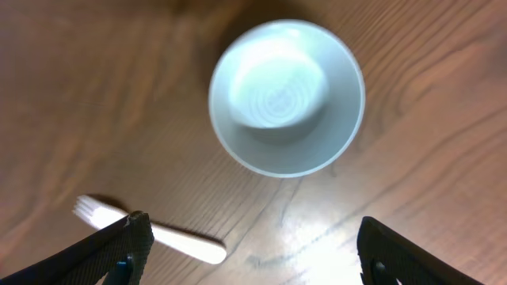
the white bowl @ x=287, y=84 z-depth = 0.24 m
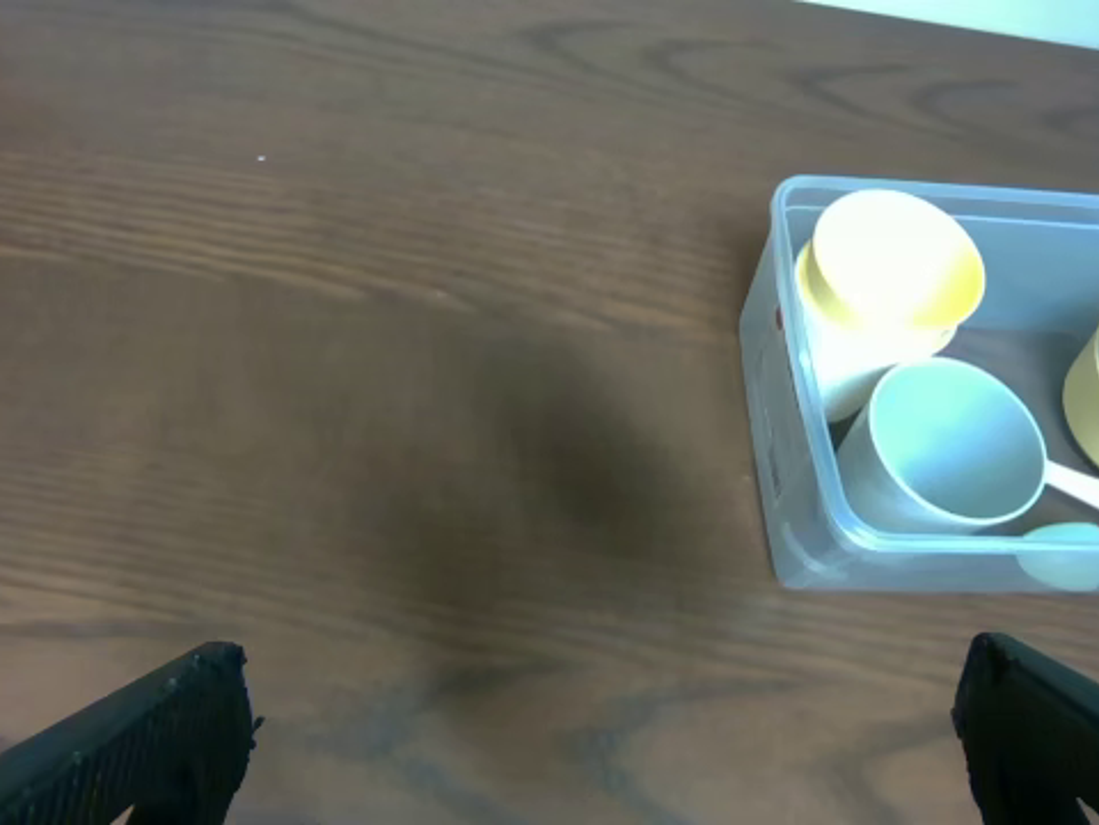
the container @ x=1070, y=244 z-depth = 0.39 m
